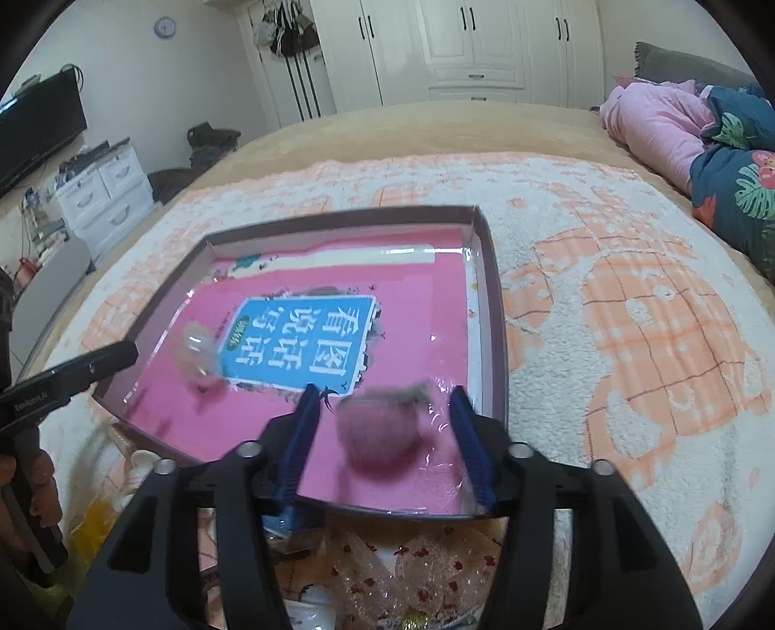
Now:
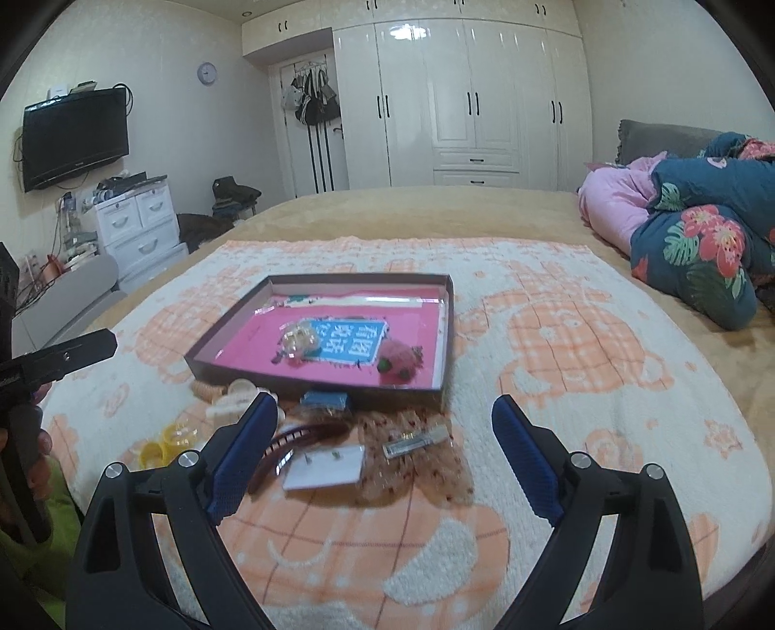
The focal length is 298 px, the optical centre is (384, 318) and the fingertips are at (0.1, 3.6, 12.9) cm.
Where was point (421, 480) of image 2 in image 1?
out of view
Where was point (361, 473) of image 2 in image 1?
out of view
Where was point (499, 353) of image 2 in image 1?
[579, 361]
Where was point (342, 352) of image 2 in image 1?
[299, 367]
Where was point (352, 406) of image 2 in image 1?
[308, 518]
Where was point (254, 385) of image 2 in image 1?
[158, 456]
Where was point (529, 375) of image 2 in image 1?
[629, 410]
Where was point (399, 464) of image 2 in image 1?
out of view
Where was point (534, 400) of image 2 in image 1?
[641, 467]
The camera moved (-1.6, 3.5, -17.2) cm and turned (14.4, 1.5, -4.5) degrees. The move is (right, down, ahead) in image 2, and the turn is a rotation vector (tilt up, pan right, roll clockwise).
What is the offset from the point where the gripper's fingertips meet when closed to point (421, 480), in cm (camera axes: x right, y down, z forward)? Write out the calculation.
Match in image 1: out of view, so can't triangulate
Depth by eye ≈ 18.8 cm
Right of the camera ≈ 2.6 cm
Down from the camera ≈ 11.4 cm
From the fingertips = (right, down, depth) − fingertips = (2.6, 11.4, 18.8) − (0.1, 3.6, 12.9) = (2.5, 7.8, 5.9) cm
Between the fingers? no
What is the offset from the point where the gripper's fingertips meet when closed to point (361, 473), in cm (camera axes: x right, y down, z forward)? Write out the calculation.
Match in image 1: out of view, so can't triangulate
Depth by eye ≈ 18.7 cm
Right of the camera ≈ -1.6 cm
Down from the camera ≈ 10.8 cm
From the fingertips = (right, down, depth) − fingertips = (-1.6, 10.8, 18.7) − (0.1, 3.6, 12.9) = (-1.7, 7.2, 5.8) cm
Between the fingers? no
